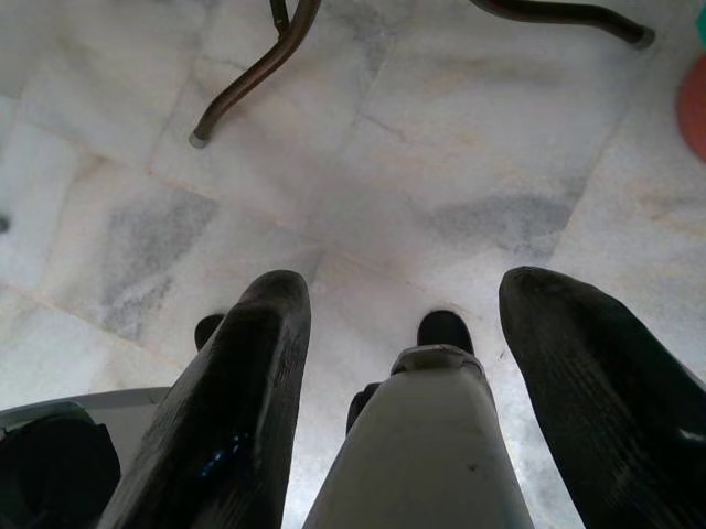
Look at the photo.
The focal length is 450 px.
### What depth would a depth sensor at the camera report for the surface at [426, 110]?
Around 636 millimeters.

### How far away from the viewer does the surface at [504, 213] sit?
The surface at [504, 213] sits about 607 millimeters away.

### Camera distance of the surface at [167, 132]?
It's roughly 709 millimeters from the lens.

